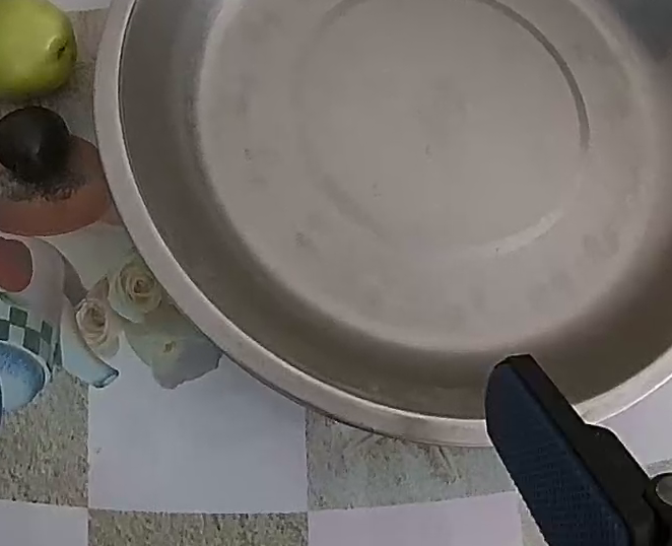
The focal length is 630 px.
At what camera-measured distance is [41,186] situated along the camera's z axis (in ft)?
0.644

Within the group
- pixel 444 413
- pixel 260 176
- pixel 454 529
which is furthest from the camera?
pixel 260 176

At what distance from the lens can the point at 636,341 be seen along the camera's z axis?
181 mm

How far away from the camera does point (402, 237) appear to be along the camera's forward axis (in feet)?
0.669

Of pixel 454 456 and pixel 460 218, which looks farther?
pixel 460 218

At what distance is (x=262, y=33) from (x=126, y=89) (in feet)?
0.213

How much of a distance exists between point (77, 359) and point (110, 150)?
0.220 ft

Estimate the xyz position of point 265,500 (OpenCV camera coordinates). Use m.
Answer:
(-0.019, 0.069, 0.178)

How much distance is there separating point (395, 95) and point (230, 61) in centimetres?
6.1

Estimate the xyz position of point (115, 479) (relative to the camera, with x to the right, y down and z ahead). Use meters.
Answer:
(-0.065, 0.065, 0.175)

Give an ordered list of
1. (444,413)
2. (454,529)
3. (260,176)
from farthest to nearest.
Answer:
(260,176)
(454,529)
(444,413)

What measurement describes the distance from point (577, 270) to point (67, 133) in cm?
18.1

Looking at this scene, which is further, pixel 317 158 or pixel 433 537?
pixel 317 158

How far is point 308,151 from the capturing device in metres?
0.208

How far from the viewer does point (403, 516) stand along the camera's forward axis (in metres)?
0.180

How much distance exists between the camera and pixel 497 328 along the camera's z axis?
0.198m

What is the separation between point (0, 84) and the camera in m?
0.180

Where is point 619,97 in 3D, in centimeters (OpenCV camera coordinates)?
(11.6, -6.5, 22.4)

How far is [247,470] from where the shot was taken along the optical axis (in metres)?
0.180

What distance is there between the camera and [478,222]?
0.208m

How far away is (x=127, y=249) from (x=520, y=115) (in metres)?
0.148

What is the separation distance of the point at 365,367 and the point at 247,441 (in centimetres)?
4.2

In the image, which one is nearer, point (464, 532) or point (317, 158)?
point (464, 532)
